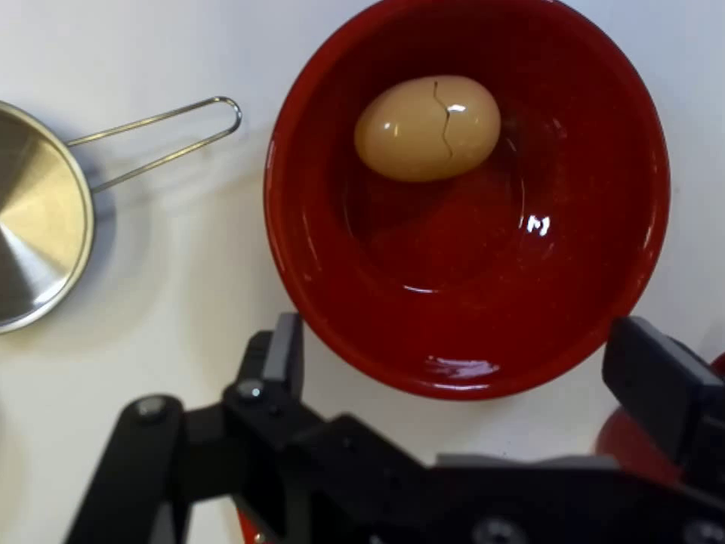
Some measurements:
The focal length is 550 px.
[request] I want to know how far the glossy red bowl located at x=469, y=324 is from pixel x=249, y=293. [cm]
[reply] The distance is about 10.5 centimeters.
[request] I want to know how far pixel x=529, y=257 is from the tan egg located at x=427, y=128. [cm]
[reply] The distance is about 8.8 centimeters.
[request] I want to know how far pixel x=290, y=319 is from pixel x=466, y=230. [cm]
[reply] The distance is about 14.1 centimeters.
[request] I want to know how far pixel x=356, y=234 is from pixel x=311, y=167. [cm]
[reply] The distance is about 4.8 centimeters.
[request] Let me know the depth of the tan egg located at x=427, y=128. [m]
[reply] I'd estimate 0.209 meters.
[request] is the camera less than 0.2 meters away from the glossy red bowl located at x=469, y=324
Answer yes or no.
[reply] no
